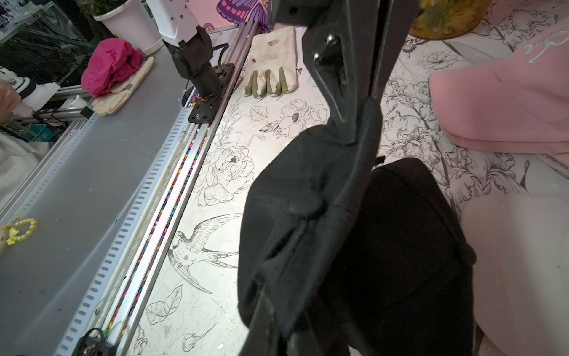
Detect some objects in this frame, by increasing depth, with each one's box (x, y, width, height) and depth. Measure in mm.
glass jar: [410, 0, 83, 39]; 389 mm
white glove: [244, 27, 54, 71]; 503 mm
white glove: [92, 56, 63, 60]; 633 mm

